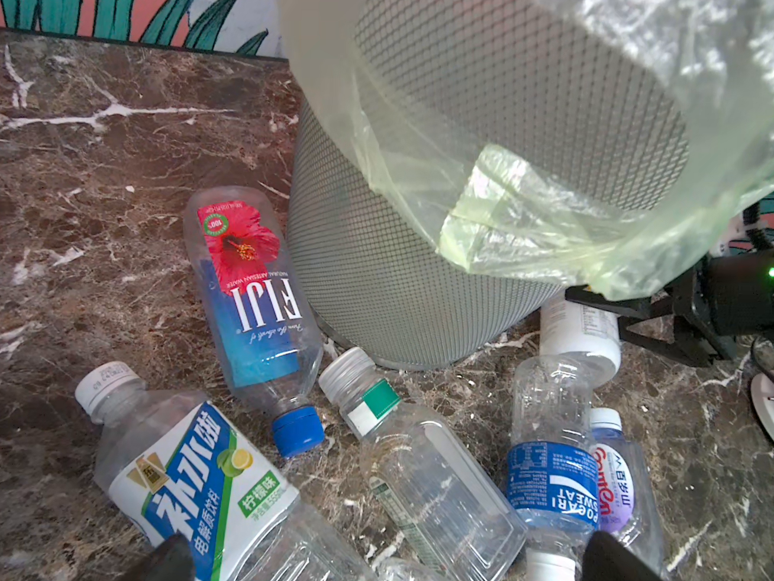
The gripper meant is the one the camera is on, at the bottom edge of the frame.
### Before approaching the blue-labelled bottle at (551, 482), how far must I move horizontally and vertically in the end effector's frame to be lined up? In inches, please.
Go 4.7 in to the right and 5.0 in down.

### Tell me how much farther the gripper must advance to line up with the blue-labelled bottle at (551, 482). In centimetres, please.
Around 13.9 cm to go.

